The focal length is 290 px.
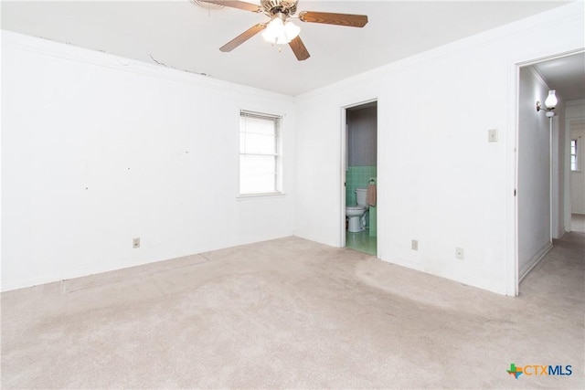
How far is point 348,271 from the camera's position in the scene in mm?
3094

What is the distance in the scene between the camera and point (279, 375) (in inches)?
59.3

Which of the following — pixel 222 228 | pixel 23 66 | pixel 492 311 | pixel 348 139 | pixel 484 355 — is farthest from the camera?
pixel 348 139

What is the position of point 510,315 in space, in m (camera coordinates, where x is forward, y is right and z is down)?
(2.12, 1.60, 0.89)

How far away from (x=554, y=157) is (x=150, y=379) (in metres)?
5.70

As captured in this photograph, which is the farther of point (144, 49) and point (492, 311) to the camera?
point (144, 49)

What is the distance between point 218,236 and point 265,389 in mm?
2731

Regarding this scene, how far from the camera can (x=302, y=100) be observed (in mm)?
4570

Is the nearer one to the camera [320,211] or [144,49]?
[144,49]

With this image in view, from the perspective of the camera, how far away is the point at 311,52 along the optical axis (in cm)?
297

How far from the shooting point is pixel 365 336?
186 cm

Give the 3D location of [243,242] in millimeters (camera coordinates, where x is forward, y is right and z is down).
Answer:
(4219, -714, 694)

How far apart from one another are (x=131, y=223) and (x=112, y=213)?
0.22 metres

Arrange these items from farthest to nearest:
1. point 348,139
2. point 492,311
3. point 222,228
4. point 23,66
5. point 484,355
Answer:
point 348,139
point 222,228
point 23,66
point 492,311
point 484,355

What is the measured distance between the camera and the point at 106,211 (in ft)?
10.2

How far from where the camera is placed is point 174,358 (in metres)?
1.64

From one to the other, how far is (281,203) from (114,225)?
7.60 ft

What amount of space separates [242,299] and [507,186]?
246 centimetres

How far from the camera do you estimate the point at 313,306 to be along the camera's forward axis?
228 centimetres

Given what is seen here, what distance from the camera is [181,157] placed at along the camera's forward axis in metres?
3.60

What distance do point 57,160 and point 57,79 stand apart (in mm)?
783

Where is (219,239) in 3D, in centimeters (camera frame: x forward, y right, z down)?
(398, -100, 62)

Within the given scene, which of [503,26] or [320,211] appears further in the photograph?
[320,211]
